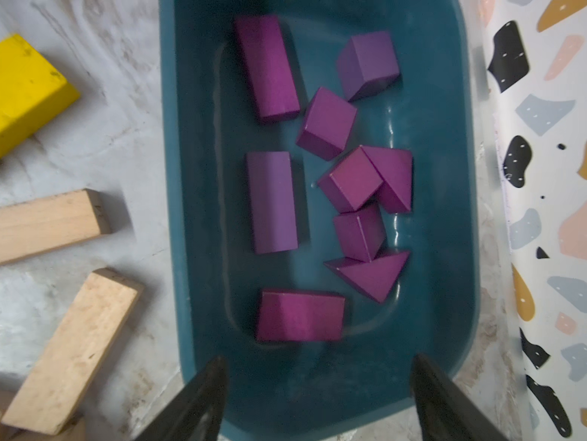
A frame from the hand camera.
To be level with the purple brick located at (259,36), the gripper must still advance 13.0cm.
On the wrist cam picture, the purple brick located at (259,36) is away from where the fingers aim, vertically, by 11.5cm up.
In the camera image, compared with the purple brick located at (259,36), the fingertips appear lower.
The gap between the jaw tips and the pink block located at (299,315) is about 7.4cm.
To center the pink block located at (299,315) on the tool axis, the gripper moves 1.5cm left and 3.8cm down.
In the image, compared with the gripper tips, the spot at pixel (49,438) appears lower.
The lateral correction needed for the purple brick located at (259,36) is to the left.
